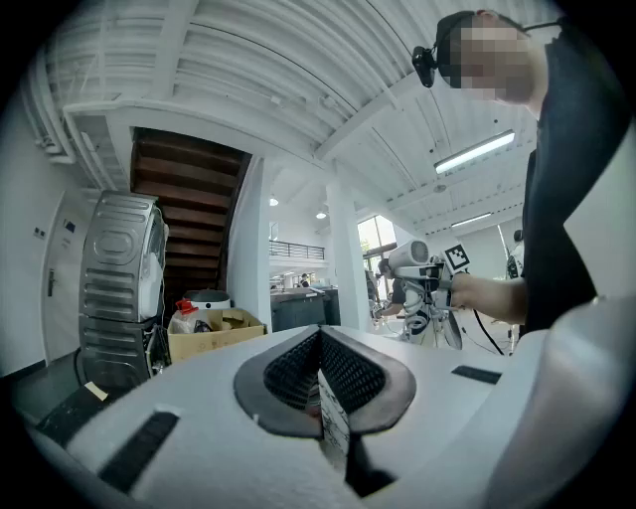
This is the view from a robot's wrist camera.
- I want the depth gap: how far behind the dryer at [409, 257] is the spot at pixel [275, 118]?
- Roughly 2.7 feet.
